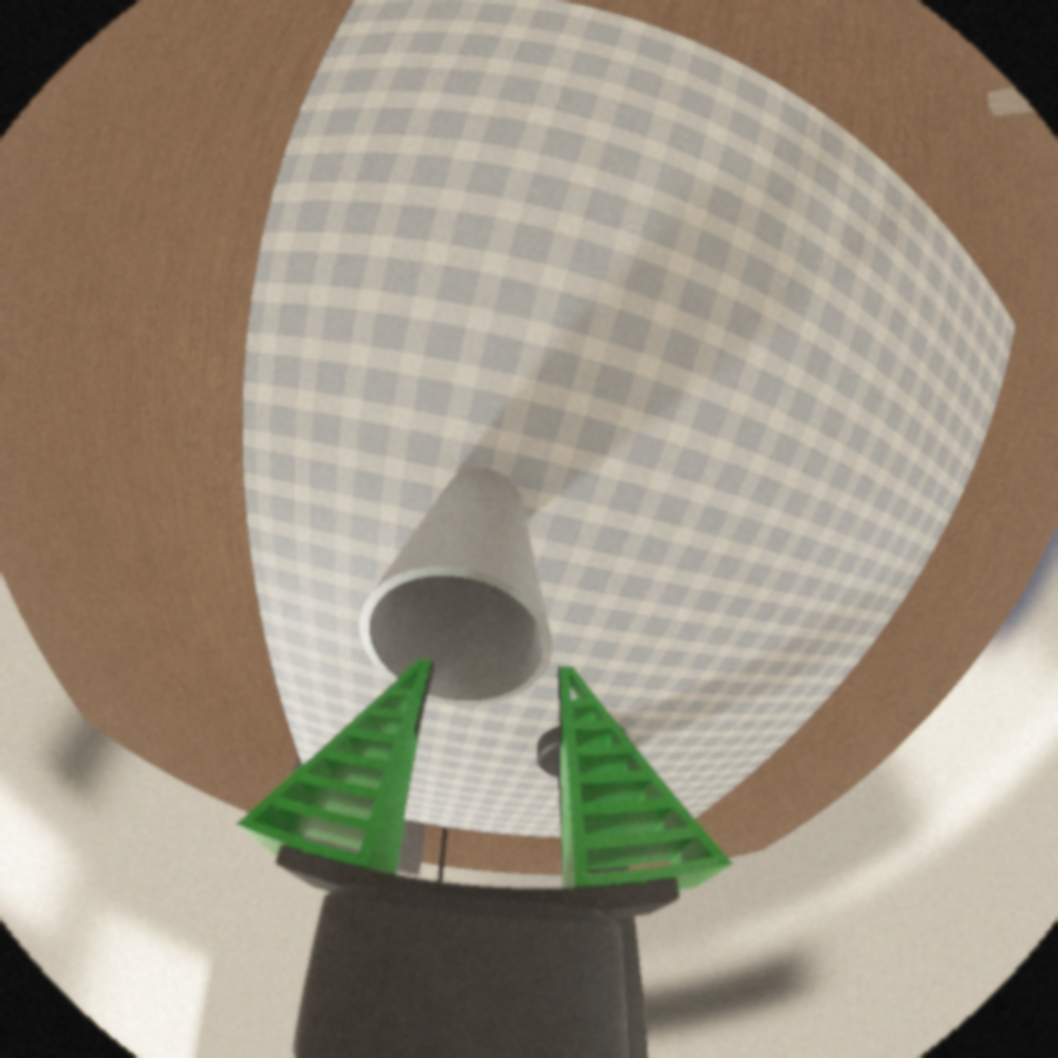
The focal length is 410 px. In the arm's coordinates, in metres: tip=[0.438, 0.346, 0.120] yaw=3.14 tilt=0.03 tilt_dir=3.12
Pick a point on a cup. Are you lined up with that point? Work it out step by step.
Cup: at (463, 611)
Spot straight below the gripper: (506, 515)
Error right in the picture ~ -0.018 m
Error up in the picture ~ -0.023 m
Picture right, in the arm's axes = (cos(yaw), sin(yaw)) = (cos(3.14), sin(3.14)) = (-1.000, 0.002)
Picture up, in the arm's axes = (-sin(yaw), cos(yaw)) = (-0.002, -1.000)
Move = error right * picture right + error up * picture up = -0.018 * (-1.000, 0.002) + (-0.023) * (-0.002, -1.000) = (0.018, 0.023) m
Goal = tip + move = (0.438, 0.346) + (0.018, 0.023) = (0.456, 0.369) m
Length of the move = sqrt(0.018**2 + 0.023**2) = 0.029 m
Lined up (within 0.02 m)? 0.029 >= 0.02, so no
